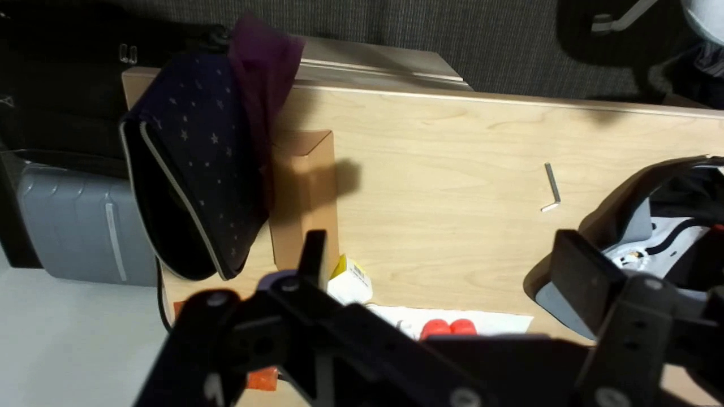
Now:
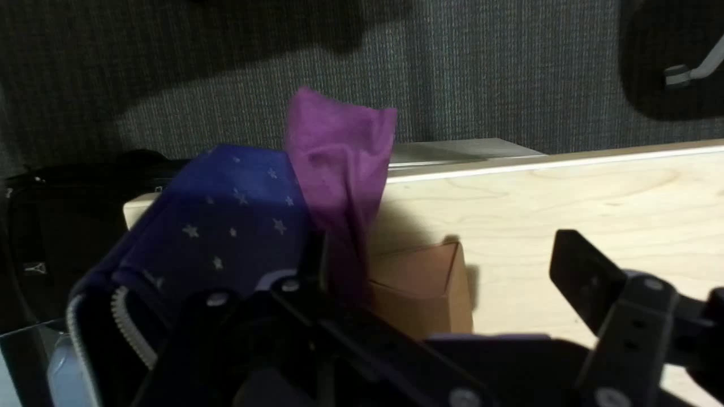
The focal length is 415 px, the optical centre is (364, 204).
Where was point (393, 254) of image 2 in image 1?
[291, 132]
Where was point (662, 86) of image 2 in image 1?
[588, 31]
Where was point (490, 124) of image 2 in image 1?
[436, 37]
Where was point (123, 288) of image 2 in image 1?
[144, 122]
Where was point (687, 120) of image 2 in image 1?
[601, 65]
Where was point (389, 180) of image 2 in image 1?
[293, 85]
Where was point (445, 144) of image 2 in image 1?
[388, 51]
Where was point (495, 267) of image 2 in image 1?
[351, 149]
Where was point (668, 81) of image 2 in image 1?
[593, 28]
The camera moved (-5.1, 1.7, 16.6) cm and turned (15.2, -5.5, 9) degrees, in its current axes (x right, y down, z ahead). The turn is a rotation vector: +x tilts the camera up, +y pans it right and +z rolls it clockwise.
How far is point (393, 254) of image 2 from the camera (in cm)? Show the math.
In image 1: (291, 132)
Lens distortion: small
With the camera's turn undone = (291, 132) rotated by (-15.2, 5.5, -9) degrees = (330, 252)
Parallax in x = 330 − 393 = -63 px
Pixels from centre = 330 − 364 = -34 px
Depth = (focal length × move right − pixels from centre × move ahead) ÷ parallax = (415 × (-5.1) − (-34) × 16.6) ÷ (-63) = (-2116.5 − (-564.4)) ÷ (-63) = -1552.1 ÷ (-63) = 24.6 cm
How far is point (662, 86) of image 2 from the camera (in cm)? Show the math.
In image 1: (588, 31)
Lens distortion: small
With the camera's turn undone = (588, 31) rotated by (-15.2, 5.5, -9) degrees = (600, 110)
Parallax in x = 600 − 662 = -62 px
Pixels from centre = 600 − 364 = 236 px
Depth = (focal length × move right − pixels from centre × move ahead) ÷ parallax = (415 × (-5.1) − 236 × 16.6) ÷ (-62) = (-2116.5 − 3917.6) ÷ (-62) = -6034.1 ÷ (-62) = 97.3 cm
